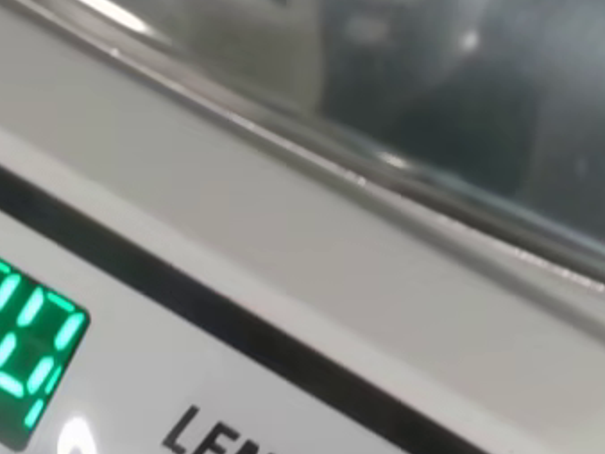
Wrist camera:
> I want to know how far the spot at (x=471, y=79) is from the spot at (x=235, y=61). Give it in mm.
34 millimetres
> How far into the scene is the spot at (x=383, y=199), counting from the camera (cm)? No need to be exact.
16 centimetres
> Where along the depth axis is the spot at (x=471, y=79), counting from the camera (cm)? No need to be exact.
15 centimetres
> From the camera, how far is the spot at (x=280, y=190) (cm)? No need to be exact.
16 centimetres
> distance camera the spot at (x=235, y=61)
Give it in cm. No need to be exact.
15 centimetres
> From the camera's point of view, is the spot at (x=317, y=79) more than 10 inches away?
No
